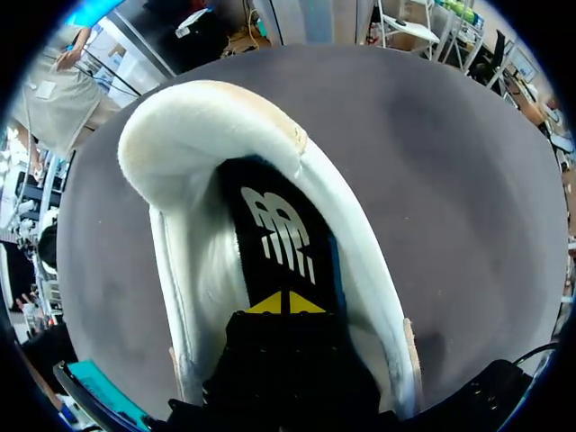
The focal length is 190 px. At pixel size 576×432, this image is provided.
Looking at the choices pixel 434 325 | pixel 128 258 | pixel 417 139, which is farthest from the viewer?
pixel 128 258

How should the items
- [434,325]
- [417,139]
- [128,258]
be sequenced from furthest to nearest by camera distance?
[128,258], [417,139], [434,325]

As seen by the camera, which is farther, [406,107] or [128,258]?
[128,258]

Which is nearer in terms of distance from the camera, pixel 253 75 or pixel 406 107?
pixel 406 107

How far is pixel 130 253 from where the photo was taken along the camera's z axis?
17.1 centimetres

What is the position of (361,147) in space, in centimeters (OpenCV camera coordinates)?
(6.2, -6.0, 14.1)

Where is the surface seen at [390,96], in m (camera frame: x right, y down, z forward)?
(0.106, -0.126, 0.144)

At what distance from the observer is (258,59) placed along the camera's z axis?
0.596 feet

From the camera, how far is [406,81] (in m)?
0.14

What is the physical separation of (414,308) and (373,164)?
4.78 inches

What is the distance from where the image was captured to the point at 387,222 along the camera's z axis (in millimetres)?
129

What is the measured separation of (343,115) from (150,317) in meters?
0.29

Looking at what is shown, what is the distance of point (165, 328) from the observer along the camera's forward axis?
0.488 ft

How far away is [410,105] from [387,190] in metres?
0.11

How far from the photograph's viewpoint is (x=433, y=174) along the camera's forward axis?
0.13 meters

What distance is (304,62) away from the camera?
0.17m

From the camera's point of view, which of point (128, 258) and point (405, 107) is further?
point (128, 258)

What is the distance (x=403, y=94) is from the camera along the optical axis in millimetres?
141

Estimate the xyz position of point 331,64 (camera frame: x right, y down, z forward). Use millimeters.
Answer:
(52, -181, 162)

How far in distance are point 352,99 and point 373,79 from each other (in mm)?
48

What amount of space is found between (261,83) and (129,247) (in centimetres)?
24.8

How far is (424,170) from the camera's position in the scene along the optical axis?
128 millimetres

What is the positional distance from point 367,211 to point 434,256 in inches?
2.78
